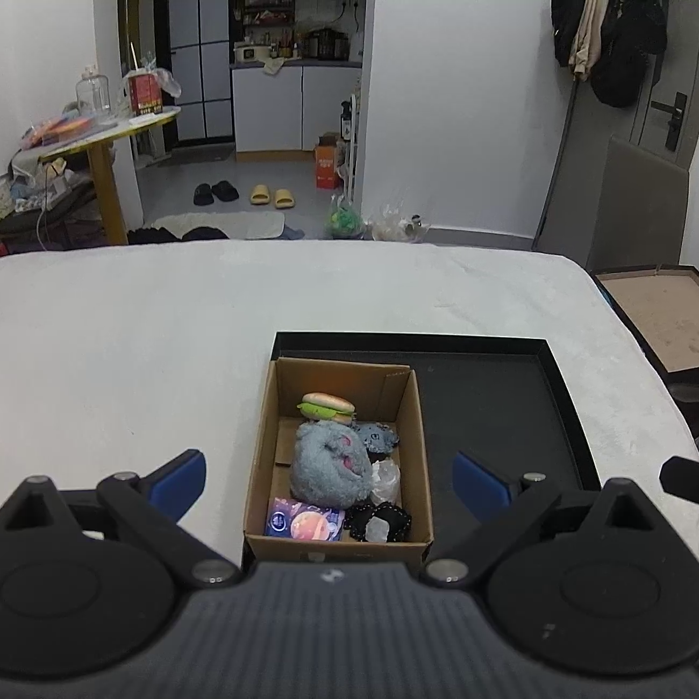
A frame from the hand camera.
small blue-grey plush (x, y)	(377,437)
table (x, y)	(120,344)
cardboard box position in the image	(418,430)
